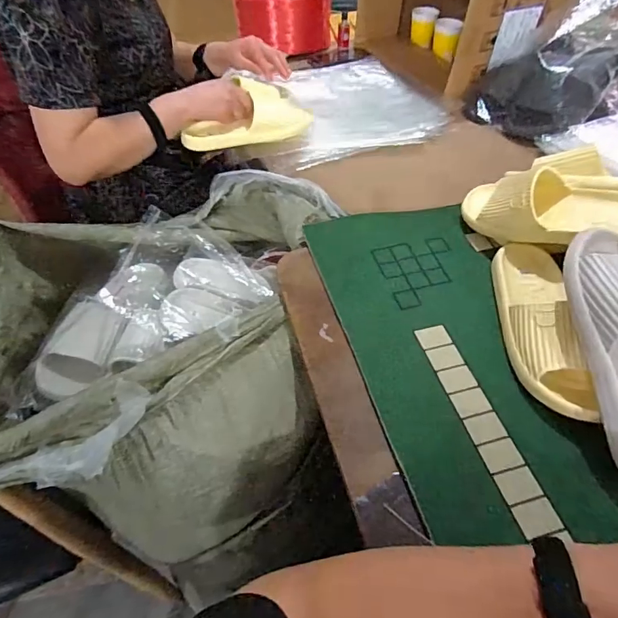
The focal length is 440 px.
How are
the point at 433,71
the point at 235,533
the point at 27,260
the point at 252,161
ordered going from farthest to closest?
1. the point at 433,71
2. the point at 252,161
3. the point at 27,260
4. the point at 235,533

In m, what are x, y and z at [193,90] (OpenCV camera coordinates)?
(-0.193, -0.364, 0.732)

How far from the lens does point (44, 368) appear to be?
55.7 centimetres

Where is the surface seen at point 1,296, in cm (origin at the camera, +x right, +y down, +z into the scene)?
(-41.3, -1.7, 58.9)

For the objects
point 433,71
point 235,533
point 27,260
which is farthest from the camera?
point 433,71

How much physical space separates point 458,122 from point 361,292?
50.5cm

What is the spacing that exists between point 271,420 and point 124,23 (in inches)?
27.85

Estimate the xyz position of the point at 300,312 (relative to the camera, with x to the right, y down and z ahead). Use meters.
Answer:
(-0.011, 0.005, 0.565)

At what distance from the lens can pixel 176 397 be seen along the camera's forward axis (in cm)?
52.2

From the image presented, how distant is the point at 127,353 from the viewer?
56.4 centimetres

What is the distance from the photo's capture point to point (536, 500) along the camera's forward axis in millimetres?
418

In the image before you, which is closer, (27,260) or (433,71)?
(27,260)

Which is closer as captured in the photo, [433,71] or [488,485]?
[488,485]

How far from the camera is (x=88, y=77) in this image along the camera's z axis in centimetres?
67.8

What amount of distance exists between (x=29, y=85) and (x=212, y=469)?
2.030 ft

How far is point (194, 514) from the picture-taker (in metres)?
0.546

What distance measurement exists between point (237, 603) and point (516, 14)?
110.0cm

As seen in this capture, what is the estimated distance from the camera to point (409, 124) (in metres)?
0.866

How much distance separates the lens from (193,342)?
53.2 cm

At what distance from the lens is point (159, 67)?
83.8 cm

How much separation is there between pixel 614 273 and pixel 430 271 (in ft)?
0.719

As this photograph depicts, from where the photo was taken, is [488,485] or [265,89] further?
[265,89]

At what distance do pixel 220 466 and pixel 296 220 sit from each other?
394mm
